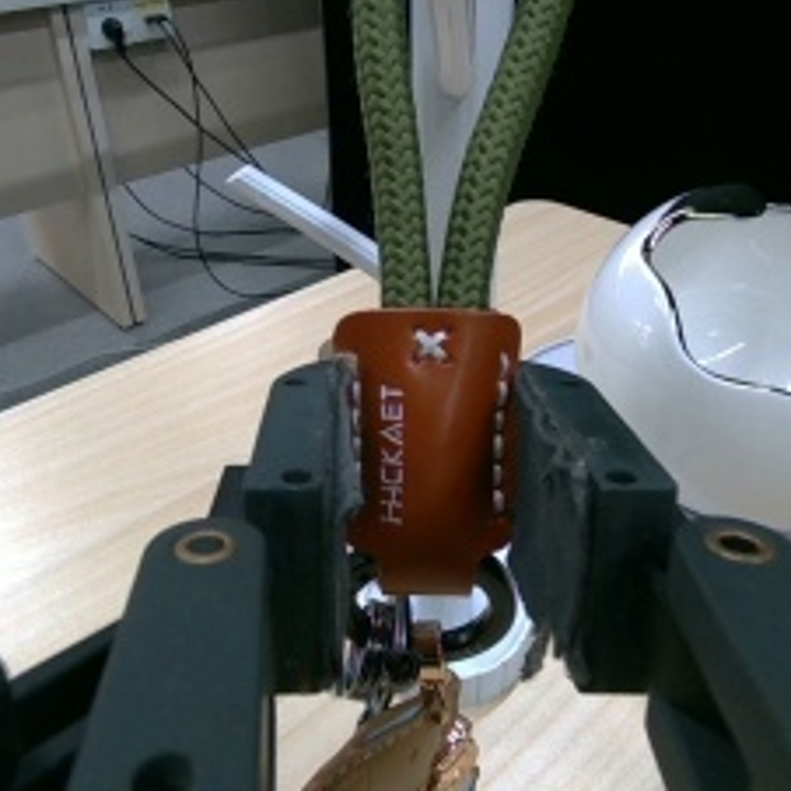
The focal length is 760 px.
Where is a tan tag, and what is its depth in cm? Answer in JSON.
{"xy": [435, 355], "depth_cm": 9.6}
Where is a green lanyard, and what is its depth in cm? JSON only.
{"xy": [397, 222], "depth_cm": 10.4}
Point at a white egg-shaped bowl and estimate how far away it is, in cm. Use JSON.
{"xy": [771, 344], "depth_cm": 31.5}
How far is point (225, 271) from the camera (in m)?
1.92
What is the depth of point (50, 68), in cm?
135.6
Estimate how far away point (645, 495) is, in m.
0.07
